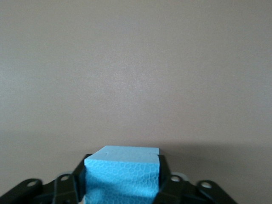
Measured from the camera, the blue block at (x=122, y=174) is 12.4 centimeters away.
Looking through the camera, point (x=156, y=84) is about 18.4 centimeters away.
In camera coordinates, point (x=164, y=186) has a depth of 10.5 centimeters.
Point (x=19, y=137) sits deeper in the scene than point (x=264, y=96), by 3.1 centimeters.
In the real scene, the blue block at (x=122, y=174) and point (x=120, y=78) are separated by 10.6 centimeters, point to point.
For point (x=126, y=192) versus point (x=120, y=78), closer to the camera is point (x=126, y=192).
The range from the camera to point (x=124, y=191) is 12.3 centimeters.
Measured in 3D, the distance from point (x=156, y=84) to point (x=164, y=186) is 10.8 centimeters.
